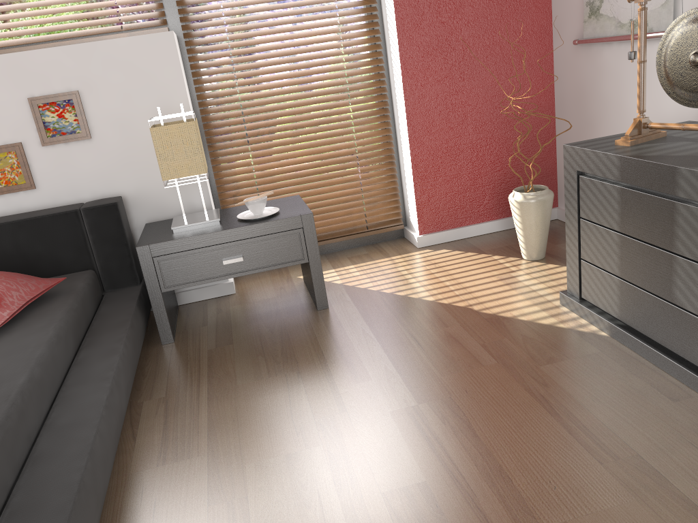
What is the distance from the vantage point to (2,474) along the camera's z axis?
135cm

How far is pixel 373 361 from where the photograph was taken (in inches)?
81.8

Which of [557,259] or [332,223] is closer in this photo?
[557,259]

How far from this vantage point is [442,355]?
80.7 inches

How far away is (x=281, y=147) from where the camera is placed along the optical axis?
3.07 metres

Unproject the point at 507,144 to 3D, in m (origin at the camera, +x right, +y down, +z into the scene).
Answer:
(0.82, -0.61, 3.12)

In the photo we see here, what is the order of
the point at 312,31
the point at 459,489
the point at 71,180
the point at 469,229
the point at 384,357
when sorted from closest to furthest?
1. the point at 459,489
2. the point at 384,357
3. the point at 71,180
4. the point at 312,31
5. the point at 469,229

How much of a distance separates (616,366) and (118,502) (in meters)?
1.47

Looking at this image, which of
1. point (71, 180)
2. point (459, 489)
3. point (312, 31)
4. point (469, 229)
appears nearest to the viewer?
point (459, 489)

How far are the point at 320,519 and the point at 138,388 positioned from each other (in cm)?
101

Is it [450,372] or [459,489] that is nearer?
[459,489]

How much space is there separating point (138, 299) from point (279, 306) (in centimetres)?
59

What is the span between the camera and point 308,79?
2.99m

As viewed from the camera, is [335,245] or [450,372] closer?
[450,372]

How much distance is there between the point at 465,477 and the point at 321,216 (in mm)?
1948

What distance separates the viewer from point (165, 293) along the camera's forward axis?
2497 mm

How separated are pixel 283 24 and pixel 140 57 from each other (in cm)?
71

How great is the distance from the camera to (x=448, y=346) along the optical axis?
210 cm

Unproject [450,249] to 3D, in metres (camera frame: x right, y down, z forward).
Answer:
(0.51, -0.06, 3.07)

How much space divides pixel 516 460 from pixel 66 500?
3.42 ft

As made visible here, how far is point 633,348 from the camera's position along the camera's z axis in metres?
1.90

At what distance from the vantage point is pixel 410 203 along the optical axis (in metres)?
3.19

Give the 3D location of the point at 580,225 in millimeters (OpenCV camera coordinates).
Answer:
(798, -123, 2085)
